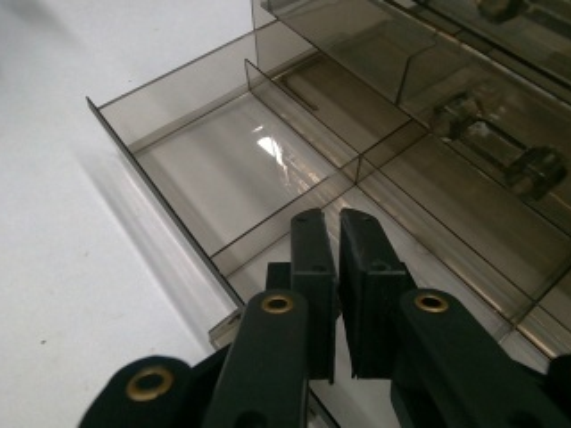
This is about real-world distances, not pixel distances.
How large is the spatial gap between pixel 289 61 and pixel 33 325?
5.88 inches

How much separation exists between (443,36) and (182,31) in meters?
0.166

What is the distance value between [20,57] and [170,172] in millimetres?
121

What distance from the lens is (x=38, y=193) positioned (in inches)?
6.22

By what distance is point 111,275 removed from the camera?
13.7 centimetres

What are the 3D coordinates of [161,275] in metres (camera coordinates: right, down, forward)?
(-0.043, 0.022, 0.137)

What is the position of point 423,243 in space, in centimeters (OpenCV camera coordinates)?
(5.1, 1.1, 14.1)

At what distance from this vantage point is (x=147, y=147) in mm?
170

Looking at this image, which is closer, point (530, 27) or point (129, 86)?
point (530, 27)

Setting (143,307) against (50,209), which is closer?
(143,307)

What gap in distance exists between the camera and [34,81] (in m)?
0.197

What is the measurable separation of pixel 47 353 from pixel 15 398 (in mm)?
14

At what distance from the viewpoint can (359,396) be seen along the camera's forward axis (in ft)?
0.372

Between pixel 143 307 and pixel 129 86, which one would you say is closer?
pixel 143 307

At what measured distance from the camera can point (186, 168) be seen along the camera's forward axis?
0.163 metres

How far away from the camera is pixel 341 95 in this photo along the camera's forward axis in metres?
0.182

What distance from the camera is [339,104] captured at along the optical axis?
0.179 m
